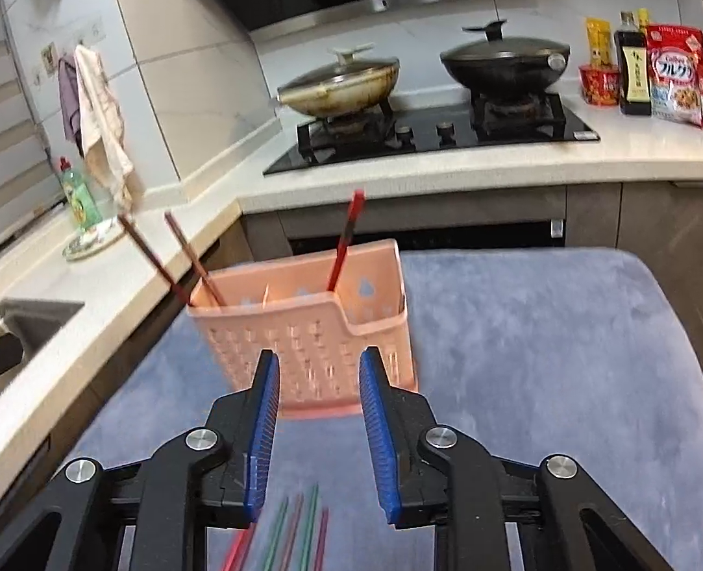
Of the two, the point at (34,371) and the point at (450,204), the one nearest the camera is the point at (34,371).
The range from the camera to the point at (113,368) is 52 cm.
Relative to the camera, the point at (643,132) sits at a depth of 68 cm.
Along the camera's viewing axis, the point at (584,212) is 68 cm out.
The scene depth at the point at (306,151) is 96 cm.
The segment joining the point at (34,371) and the point at (450,204) has a length of 77 cm.
